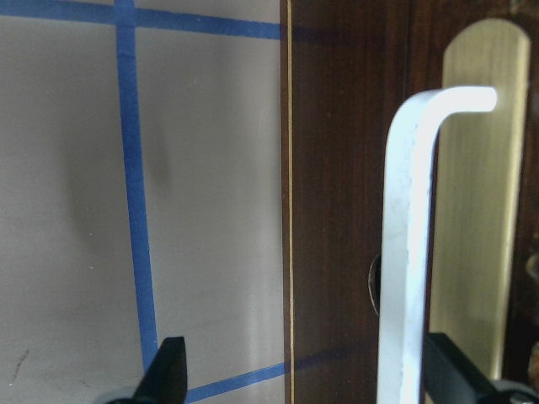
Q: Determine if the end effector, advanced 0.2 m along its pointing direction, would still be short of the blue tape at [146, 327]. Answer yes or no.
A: no
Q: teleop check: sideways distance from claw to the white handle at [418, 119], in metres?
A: right 0.029
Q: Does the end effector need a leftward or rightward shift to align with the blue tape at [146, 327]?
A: left
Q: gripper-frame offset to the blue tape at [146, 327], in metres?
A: left 0.092, down 0.031, forward 0.083
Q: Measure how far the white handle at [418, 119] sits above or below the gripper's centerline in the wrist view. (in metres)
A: up 0.086
